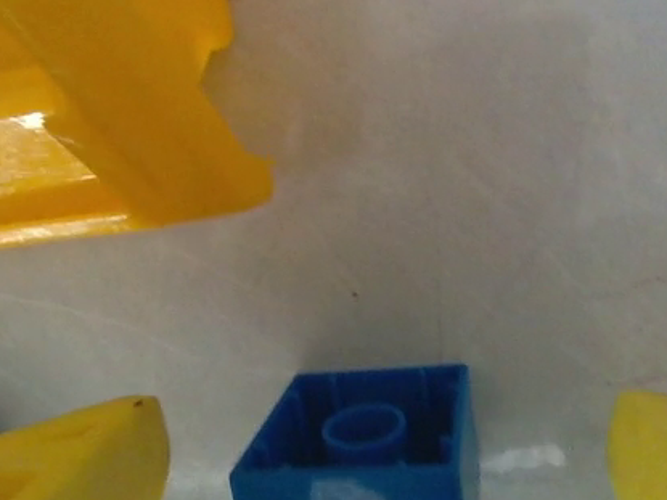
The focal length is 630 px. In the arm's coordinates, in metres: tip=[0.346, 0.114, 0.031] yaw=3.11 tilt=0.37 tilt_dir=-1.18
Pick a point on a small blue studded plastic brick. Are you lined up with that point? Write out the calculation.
Small blue studded plastic brick: at (351, 484)
Spot straight below the gripper: (385, 426)
Error right in the image: about -0.003 m
Error up in the image: about -0.002 m
Image right, in the arm's axes = (cos(yaw), sin(yaw)) = (cos(3.11), sin(3.11)) = (-1.000, 0.032)
Image up, in the arm's axes = (-sin(yaw), cos(yaw)) = (-0.032, -1.000)
Move = error right * image right + error up * image up = -0.003 * (-1.000, 0.032) + (-0.002) * (-0.032, -1.000) = (0.003, 0.002) m
New position = tip + move = (0.346, 0.114) + (0.003, 0.002) = (0.349, 0.116) m
Length of the move = sqrt(0.003^2 + 0.002^2) = 0.004 m
Lined up (within 0.02 m)? 0.004 < 0.02, so yes
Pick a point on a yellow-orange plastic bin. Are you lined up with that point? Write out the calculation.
Yellow-orange plastic bin: at (77, 58)
Spot straight below the gripper: (385, 426)
Error right in the image: about -0.022 m
Error up in the image: about 0.051 m
Image right, in the arm's axes = (cos(yaw), sin(yaw)) = (cos(3.11), sin(3.11)) = (-1.000, 0.032)
Image up, in the arm's axes = (-sin(yaw), cos(yaw)) = (-0.032, -1.000)
Move = error right * image right + error up * image up = -0.022 * (-1.000, 0.032) + 0.051 * (-0.032, -1.000) = (0.020, -0.052) m
New position = tip + move = (0.346, 0.114) + (0.020, -0.052) = (0.366, 0.062) m
Length of the move = sqrt(0.020^2 + (-0.052)^2) = 0.056 m
Lined up (within 0.02 m)? 0.056 >= 0.02, so no
